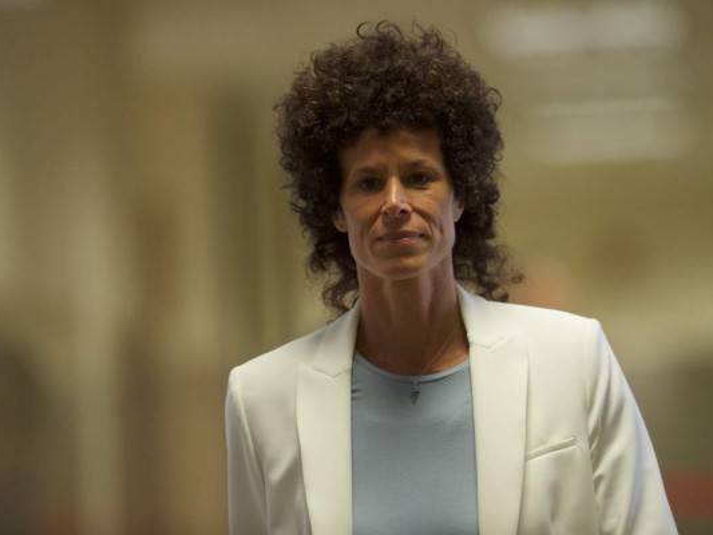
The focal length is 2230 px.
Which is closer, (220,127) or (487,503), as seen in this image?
(487,503)

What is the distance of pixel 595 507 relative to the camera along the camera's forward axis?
3909mm

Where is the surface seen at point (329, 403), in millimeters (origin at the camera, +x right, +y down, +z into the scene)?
(-49, 248, 4078)

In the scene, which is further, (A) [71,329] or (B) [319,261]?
(A) [71,329]

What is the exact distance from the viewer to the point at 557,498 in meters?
3.88

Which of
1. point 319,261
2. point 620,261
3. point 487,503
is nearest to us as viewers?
point 487,503

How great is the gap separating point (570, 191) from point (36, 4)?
4.81 feet

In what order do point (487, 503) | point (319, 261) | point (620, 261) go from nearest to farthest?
1. point (487, 503)
2. point (319, 261)
3. point (620, 261)

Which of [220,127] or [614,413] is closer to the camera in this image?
[614,413]

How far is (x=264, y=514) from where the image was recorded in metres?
4.28

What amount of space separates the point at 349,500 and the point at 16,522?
2.04m

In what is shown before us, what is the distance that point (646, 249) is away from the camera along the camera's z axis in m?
5.42

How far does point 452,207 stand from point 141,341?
1.73m

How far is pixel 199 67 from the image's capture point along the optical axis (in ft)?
18.6

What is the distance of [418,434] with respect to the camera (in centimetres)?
397

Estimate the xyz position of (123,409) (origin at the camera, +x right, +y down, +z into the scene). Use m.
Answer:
(-0.59, 0.36, 5.68)

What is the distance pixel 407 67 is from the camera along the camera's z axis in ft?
13.3

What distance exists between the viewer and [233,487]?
14.2ft

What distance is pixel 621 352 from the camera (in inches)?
214

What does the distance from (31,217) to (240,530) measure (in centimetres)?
166

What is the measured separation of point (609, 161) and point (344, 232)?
4.01 ft

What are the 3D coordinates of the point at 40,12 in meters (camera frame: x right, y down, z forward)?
(-0.81, -0.66, 5.75)

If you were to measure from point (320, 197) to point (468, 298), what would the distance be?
13.4 inches
